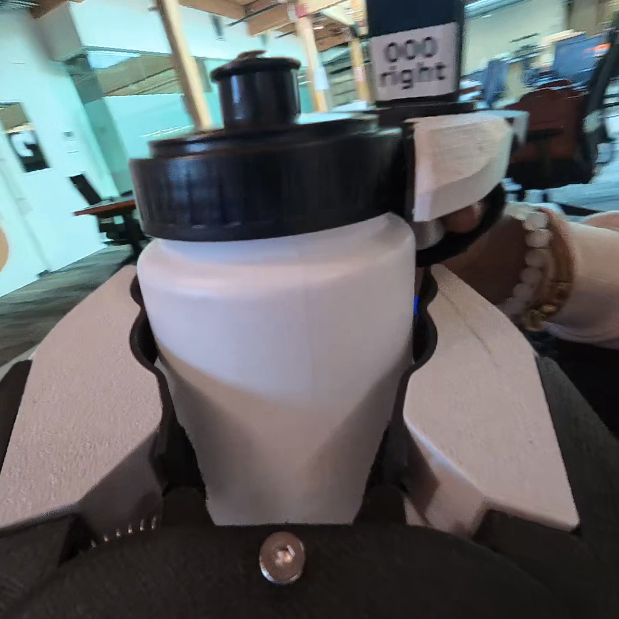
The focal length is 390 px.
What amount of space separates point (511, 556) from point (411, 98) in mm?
201

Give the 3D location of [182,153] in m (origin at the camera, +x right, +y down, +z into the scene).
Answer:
(-0.024, -0.030, 0.070)

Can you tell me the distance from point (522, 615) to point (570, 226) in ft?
0.849

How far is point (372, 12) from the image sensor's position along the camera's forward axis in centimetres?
17.6

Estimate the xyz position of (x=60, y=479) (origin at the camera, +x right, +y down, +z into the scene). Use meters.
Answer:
(-0.040, 0.027, 0.061)

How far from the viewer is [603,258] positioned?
251 mm

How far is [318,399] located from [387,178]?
1.93 inches

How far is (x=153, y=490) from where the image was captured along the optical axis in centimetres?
7.1

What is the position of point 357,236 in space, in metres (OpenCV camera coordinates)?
(0.009, -0.015, 0.079)

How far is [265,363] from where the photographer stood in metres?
0.080

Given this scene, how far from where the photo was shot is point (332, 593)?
48 millimetres

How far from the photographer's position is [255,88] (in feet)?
0.250

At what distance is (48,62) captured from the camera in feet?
15.016

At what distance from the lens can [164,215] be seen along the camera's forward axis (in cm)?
7.5

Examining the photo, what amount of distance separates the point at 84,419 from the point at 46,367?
0.019 m

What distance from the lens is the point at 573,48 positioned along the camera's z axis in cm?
385.7

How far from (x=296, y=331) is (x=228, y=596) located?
43 mm

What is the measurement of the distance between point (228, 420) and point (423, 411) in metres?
0.043
